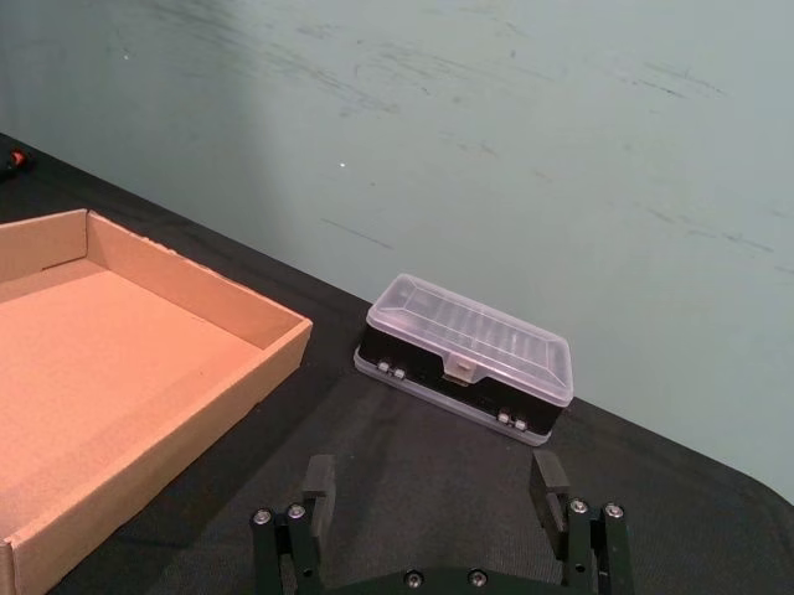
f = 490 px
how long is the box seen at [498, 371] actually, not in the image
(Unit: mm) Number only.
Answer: 153
